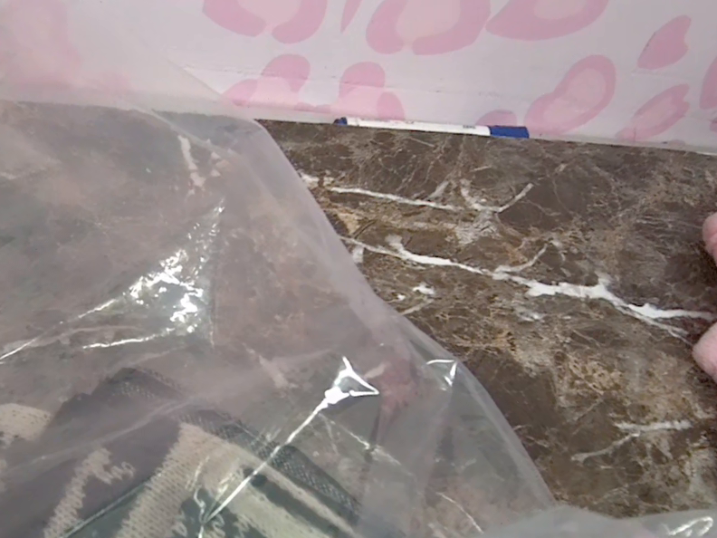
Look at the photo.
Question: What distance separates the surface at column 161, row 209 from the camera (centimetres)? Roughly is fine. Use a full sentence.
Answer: The depth of the surface at column 161, row 209 is 33 cm.

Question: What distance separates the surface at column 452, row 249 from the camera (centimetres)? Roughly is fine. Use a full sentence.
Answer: The depth of the surface at column 452, row 249 is 40 cm.

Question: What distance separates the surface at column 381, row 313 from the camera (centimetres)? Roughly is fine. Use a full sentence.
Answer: The depth of the surface at column 381, row 313 is 35 cm.

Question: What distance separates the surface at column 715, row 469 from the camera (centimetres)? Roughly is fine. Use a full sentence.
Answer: The depth of the surface at column 715, row 469 is 37 cm.

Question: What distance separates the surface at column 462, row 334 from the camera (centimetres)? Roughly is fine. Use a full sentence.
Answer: The depth of the surface at column 462, row 334 is 36 cm.

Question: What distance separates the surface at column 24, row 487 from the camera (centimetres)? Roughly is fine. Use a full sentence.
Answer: The depth of the surface at column 24, row 487 is 18 cm.

